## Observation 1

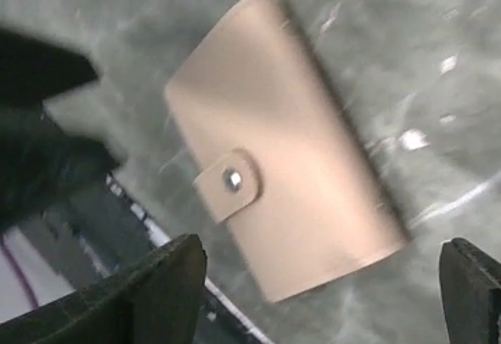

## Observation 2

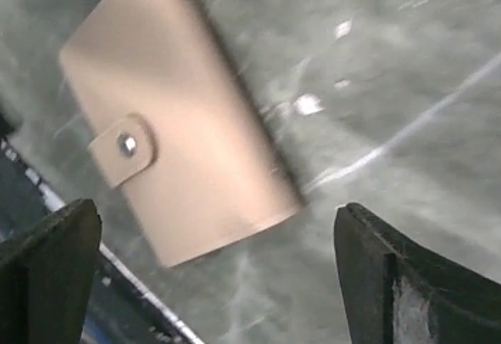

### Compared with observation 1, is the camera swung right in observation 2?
yes

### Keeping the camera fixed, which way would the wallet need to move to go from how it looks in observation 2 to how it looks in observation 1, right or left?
right

